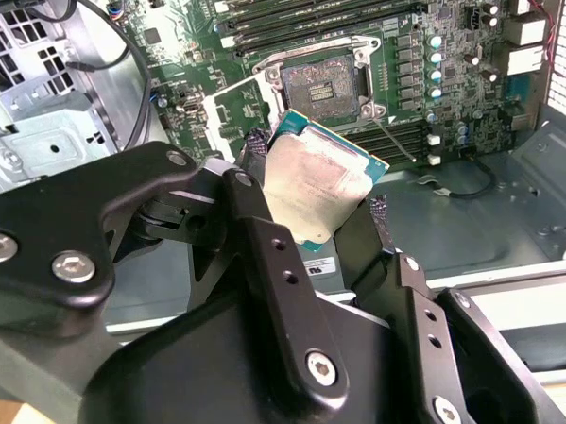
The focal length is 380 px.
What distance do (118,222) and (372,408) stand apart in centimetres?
6.6

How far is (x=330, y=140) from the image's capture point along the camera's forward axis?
132 mm

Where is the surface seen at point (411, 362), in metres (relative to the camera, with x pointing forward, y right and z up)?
(0.078, 0.027, -0.031)

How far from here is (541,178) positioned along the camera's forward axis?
0.260 metres

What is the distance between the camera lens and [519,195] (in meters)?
0.282

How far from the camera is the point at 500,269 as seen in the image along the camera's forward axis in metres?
0.228

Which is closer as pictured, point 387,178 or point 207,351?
point 207,351

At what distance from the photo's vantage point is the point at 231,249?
0.303 ft

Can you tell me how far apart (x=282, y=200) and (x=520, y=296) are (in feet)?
0.612

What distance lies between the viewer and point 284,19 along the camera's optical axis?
10.96 inches

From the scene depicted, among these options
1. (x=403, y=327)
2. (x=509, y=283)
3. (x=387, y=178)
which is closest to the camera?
(x=403, y=327)

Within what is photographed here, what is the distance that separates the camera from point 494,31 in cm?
28.2

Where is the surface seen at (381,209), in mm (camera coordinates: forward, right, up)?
(141, 37, 1)

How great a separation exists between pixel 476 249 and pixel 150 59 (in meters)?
0.286

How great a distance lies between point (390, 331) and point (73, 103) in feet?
0.829

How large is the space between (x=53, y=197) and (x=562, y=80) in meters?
0.313

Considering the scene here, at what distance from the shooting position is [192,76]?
30.8 centimetres

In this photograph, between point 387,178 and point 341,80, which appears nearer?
point 341,80

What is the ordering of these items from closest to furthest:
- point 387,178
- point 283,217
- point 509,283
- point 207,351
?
point 207,351
point 283,217
point 509,283
point 387,178

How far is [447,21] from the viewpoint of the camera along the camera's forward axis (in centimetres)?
28.0

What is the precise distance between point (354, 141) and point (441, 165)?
86 millimetres

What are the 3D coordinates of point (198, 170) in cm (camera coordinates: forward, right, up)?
(11.3, -2.5, 1.3)

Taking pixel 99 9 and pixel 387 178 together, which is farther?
pixel 387 178
